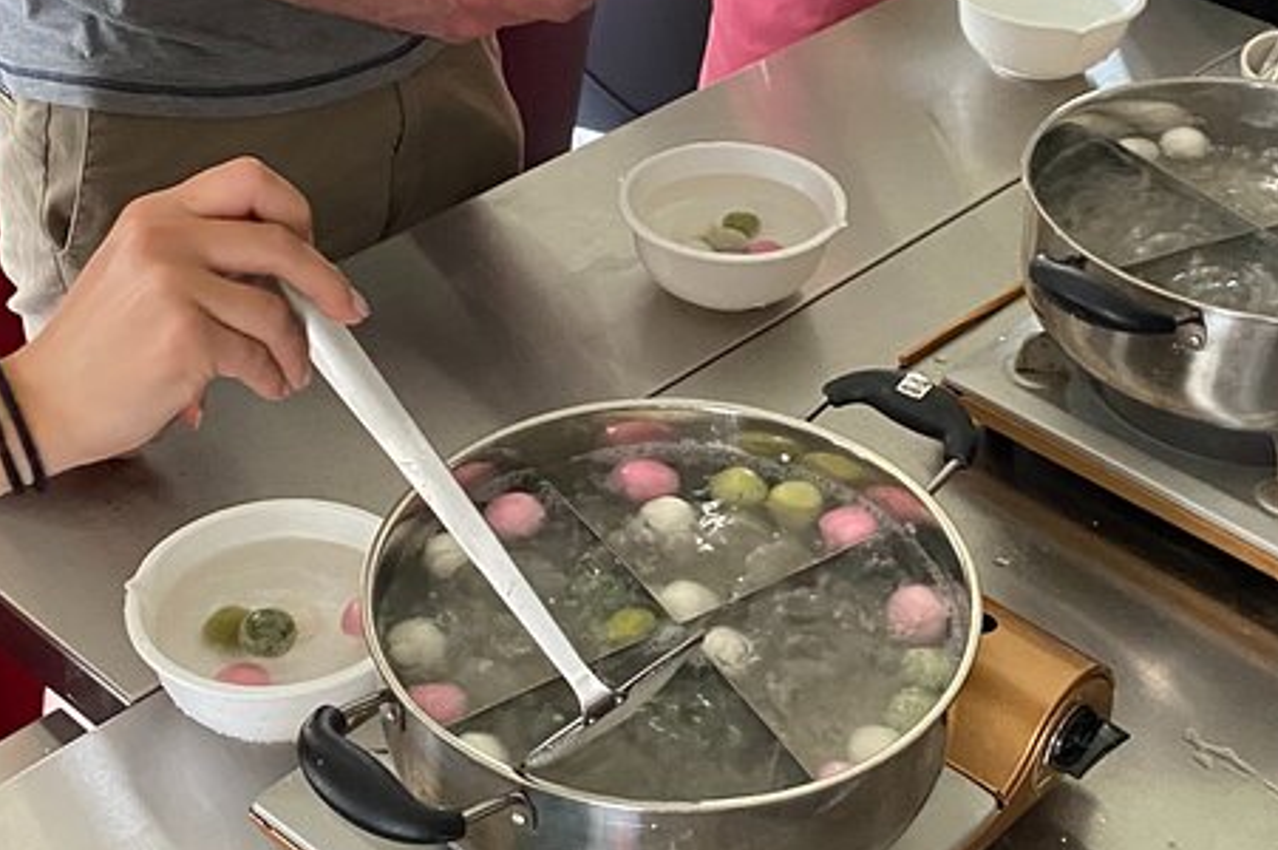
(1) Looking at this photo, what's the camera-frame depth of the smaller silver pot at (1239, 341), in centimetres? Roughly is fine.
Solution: 171 cm
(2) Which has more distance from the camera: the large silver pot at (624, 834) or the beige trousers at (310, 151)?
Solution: the beige trousers
